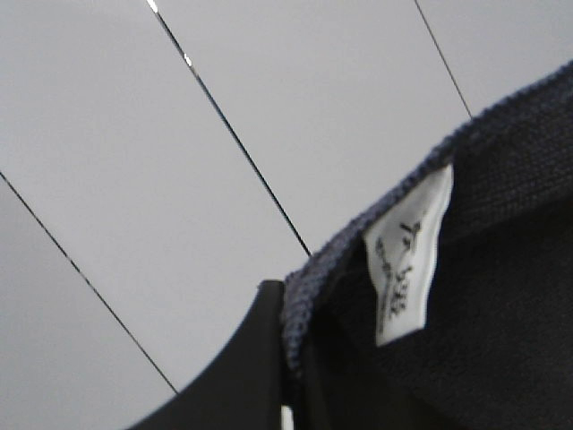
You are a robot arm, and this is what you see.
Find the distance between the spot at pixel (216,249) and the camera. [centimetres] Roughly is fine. 85 centimetres
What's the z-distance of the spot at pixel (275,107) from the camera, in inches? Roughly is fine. 31 inches
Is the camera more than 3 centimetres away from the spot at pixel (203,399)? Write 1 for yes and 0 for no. 1
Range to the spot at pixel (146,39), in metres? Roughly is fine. 0.75 metres
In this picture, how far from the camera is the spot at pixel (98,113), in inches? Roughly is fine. 30 inches
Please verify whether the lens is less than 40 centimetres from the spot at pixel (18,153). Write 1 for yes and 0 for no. 0
